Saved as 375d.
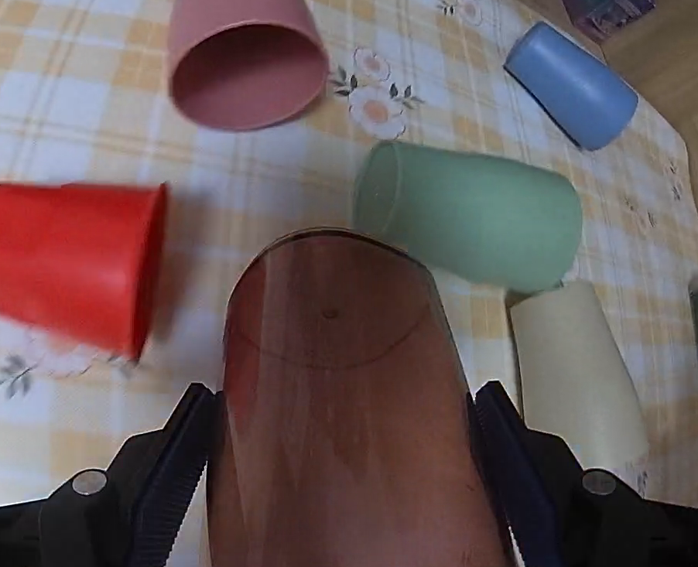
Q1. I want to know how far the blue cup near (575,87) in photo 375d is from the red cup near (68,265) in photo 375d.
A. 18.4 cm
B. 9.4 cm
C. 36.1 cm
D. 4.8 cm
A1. C

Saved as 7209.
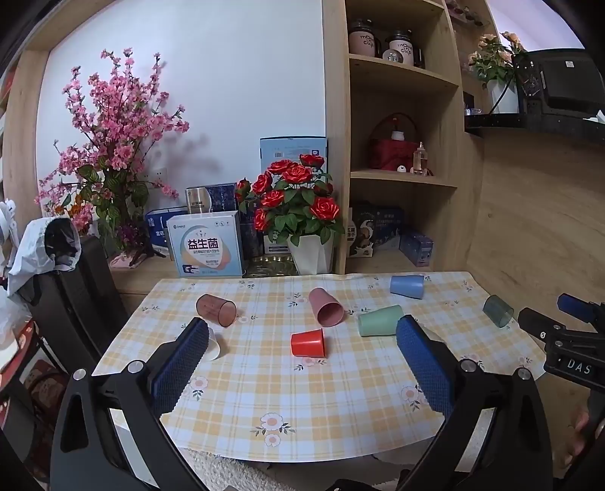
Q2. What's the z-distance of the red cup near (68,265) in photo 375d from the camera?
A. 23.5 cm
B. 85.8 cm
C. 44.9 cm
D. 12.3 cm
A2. D

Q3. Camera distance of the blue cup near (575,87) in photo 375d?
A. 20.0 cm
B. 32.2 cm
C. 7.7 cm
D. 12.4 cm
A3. B

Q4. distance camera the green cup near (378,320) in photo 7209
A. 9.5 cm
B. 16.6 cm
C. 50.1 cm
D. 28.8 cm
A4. C

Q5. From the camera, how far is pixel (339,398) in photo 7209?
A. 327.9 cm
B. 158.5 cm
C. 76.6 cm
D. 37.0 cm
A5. D

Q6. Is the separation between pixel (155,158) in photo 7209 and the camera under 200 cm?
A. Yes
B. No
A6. A

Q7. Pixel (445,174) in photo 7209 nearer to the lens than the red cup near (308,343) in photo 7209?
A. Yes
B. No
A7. B

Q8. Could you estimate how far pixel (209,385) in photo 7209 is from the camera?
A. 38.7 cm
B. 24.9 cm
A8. A

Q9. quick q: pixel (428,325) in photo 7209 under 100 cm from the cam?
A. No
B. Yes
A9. B

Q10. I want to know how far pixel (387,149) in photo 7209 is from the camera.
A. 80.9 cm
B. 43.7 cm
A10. A

